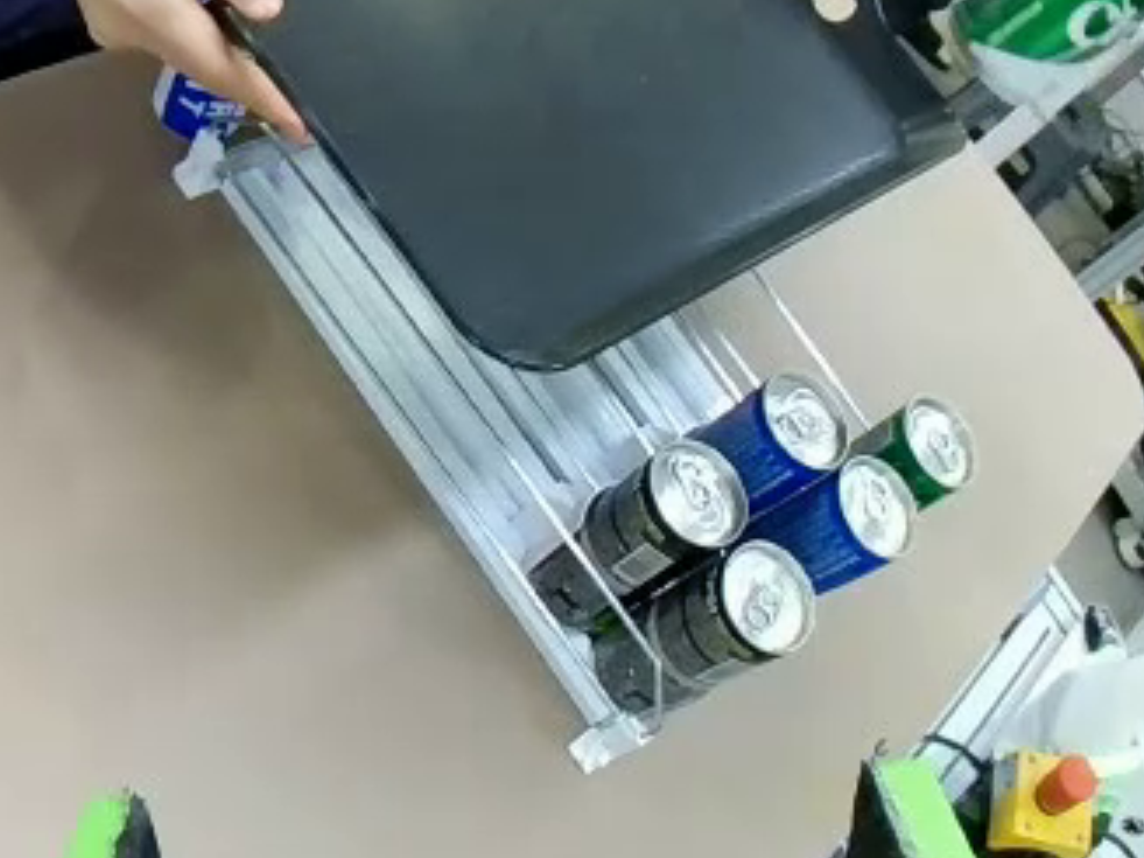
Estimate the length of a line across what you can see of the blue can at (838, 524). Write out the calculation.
Actual size ≈ 4.6 cm
Endpoints: (815, 488), (868, 571)
Size in pixels = √((868 − 815)² + (571 − 488)²) = 98 px
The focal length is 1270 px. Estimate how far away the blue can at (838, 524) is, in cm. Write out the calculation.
Depth = focal length × actual size ÷ size in pixels = 1270 × 4.6 ÷ 98 = 59.6 cm
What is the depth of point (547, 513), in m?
0.65
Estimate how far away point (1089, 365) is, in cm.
97.3
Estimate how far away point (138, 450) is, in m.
0.58
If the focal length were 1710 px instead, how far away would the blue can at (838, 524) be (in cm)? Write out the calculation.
Depth = focal length × actual size ÷ size in pixels = 1710 × 4.6 ÷ 98 = 80.3 cm
